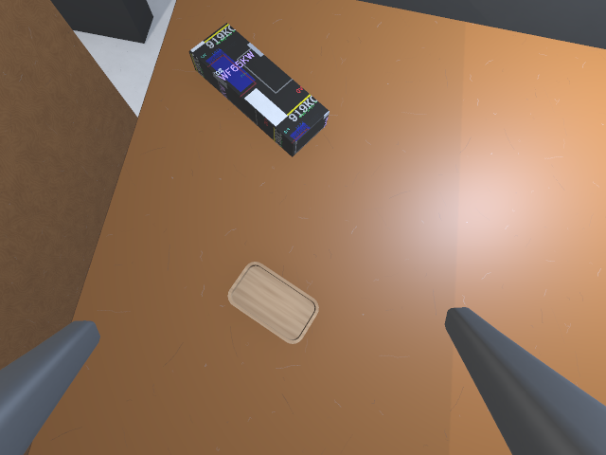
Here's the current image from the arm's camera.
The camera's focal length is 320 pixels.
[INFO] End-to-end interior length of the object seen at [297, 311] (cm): 9.0 centimetres
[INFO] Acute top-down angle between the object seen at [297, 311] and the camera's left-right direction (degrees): 33°
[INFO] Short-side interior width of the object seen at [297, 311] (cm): 4.9 centimetres
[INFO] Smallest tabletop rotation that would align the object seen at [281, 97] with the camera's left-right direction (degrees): 43°
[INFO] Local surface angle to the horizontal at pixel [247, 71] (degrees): 0°
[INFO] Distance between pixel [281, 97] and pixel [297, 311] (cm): 26.2 centimetres
